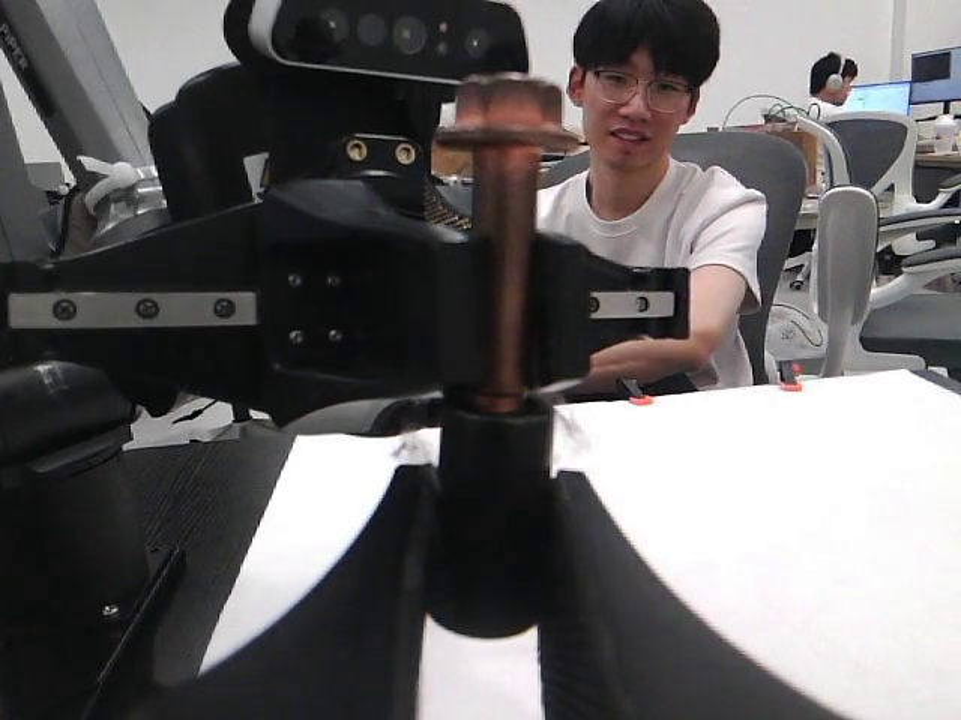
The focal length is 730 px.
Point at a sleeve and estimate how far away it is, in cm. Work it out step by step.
Location: (729, 236)
Edges: (691, 245), (757, 250)
Span in pixels = √((757 - 691)² + (250 - 245)²) = 66 px
Physical span ≈ 7.6 cm
Depth = focal length × physical span / span in pixels = 730 × 7.6 / 66 = 84.1 cm
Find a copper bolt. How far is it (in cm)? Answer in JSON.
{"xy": [508, 113], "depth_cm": 9.7}
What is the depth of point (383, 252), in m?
0.12
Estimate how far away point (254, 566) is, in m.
0.48
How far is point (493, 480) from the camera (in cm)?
10.1
